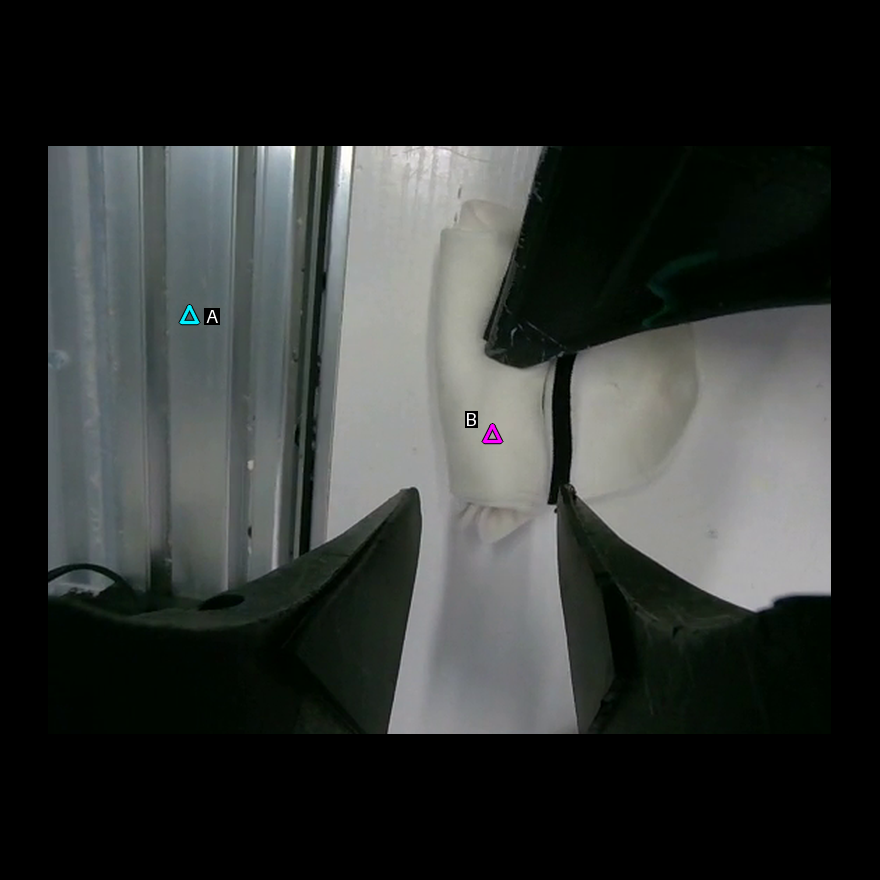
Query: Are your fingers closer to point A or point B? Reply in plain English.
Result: In the comparison of point A and point B, the gripper's nearest is point B.
